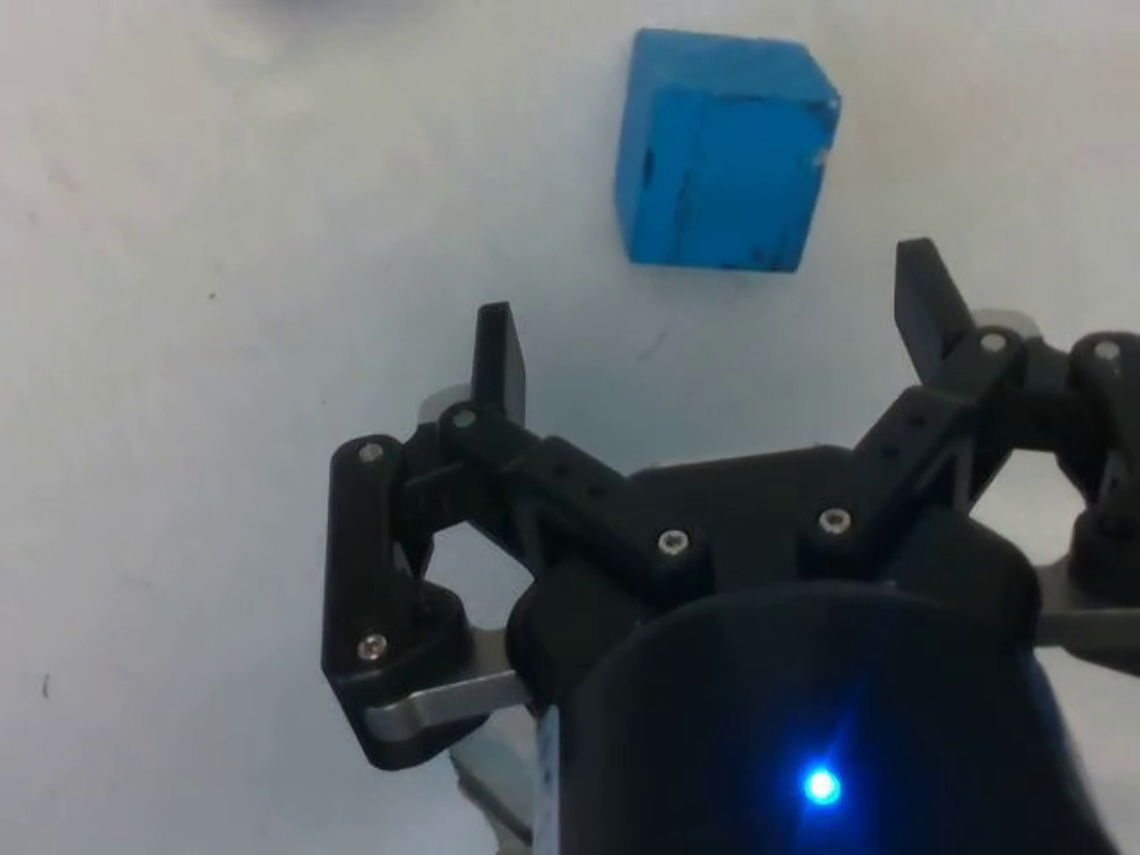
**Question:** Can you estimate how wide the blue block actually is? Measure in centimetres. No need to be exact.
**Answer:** 6 cm.

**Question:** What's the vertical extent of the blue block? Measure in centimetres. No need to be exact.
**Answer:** 5 cm.

